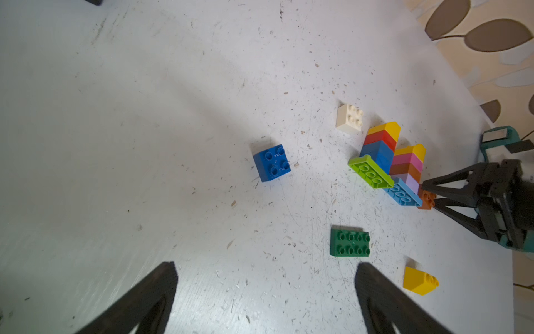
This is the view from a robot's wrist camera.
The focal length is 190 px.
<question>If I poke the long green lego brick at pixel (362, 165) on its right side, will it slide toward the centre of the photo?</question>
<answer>Yes</answer>
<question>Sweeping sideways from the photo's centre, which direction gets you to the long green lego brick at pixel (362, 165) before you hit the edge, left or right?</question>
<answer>Right</answer>
